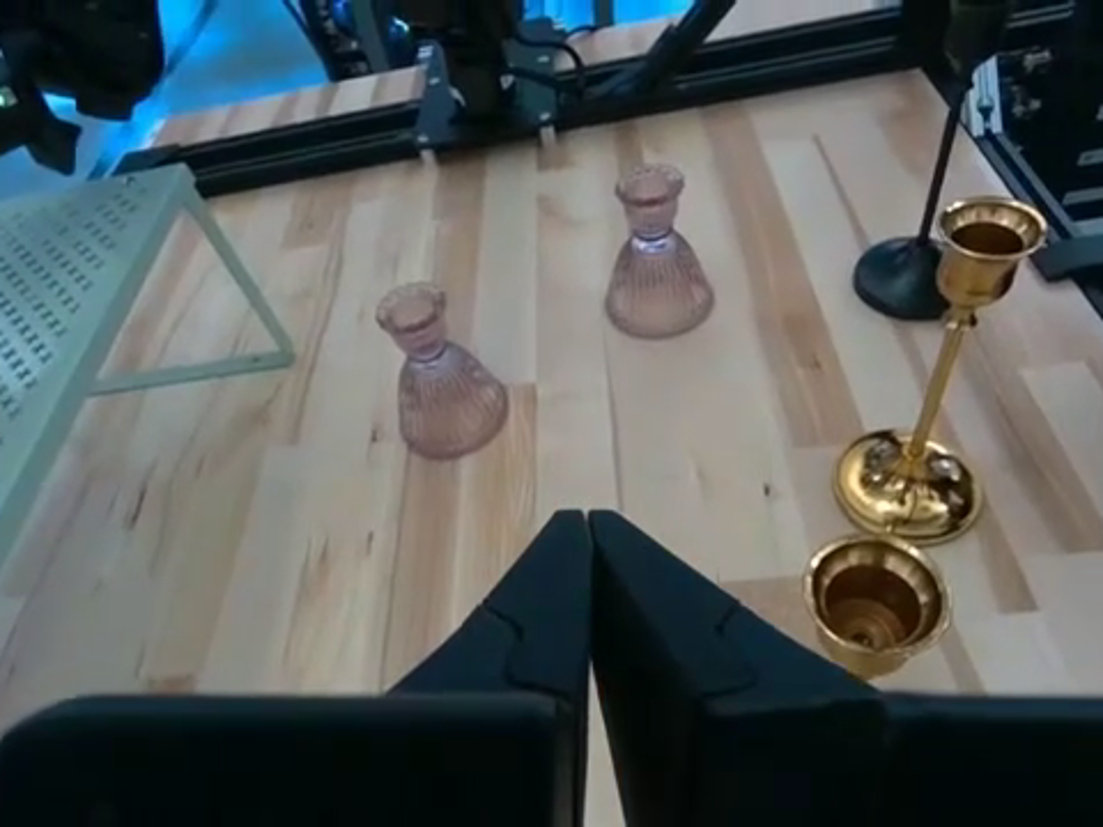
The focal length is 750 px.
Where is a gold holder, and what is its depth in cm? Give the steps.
Position in the image: (876, 596)
Edge pixels: (853, 538), (904, 666)
Apparent size = sqrt((904 - 853)**2 + (666 - 538)**2) = 138 px
Actual size ~ 3.3 cm
Depth = focal length * actual size / apparent size = 750 * 3.3 / 138 = 17.9 cm
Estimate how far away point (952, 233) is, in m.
0.268
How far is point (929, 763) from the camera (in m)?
0.035
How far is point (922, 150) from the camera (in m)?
0.552
